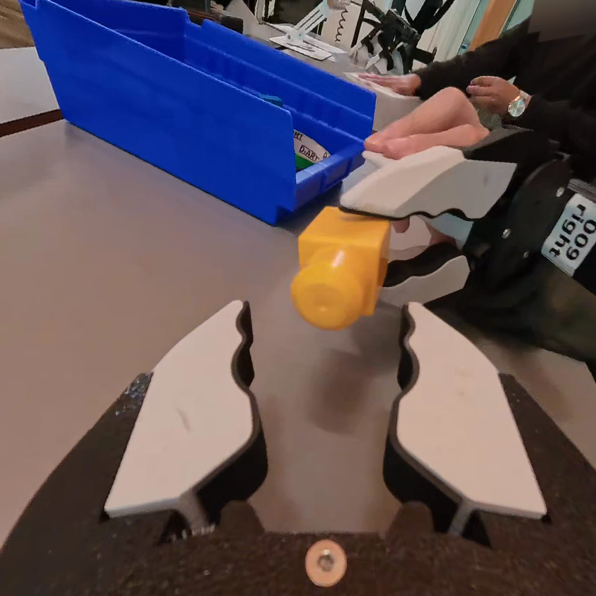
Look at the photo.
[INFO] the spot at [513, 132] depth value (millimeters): 151
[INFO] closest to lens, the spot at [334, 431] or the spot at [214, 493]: spot at [214, 493]
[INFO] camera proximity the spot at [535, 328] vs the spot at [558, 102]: spot at [535, 328]
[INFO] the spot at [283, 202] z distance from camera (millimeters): 319
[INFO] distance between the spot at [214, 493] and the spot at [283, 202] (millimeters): 284
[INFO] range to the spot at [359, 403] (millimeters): 207
